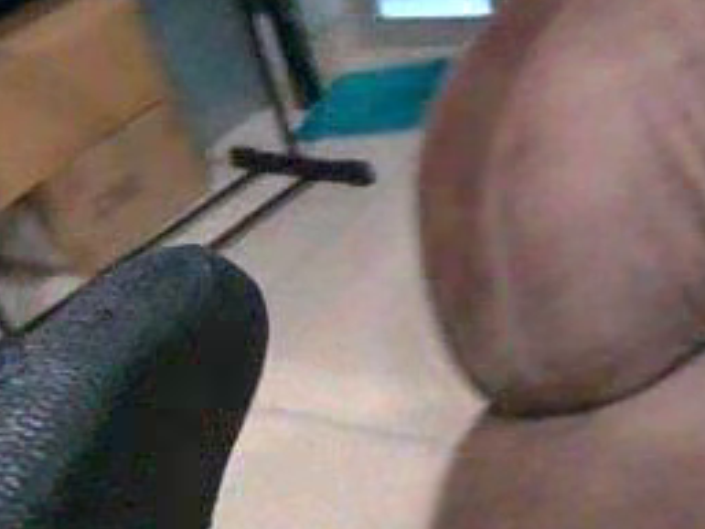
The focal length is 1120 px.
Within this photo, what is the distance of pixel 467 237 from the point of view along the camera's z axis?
0.781 meters

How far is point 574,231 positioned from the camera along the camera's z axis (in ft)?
2.549

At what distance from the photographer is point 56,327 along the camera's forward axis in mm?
84

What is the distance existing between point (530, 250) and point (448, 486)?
187 millimetres

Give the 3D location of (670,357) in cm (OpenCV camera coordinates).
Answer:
(24.4, 7.2, 83.2)

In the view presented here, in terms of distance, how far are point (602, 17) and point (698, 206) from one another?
6.24 inches

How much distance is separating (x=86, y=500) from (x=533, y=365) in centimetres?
74.9

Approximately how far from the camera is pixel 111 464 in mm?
75

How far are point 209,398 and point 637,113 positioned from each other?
2.427 ft

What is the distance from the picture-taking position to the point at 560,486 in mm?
751

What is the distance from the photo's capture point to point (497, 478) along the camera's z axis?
796 millimetres

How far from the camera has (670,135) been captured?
79.6cm

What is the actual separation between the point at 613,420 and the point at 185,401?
747 mm

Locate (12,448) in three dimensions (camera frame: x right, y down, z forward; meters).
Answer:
(-0.020, 0.011, 0.071)

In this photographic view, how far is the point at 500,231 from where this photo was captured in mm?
772

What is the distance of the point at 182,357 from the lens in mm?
87

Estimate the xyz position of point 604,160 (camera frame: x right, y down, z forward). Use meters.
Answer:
(0.181, -0.074, 0.782)
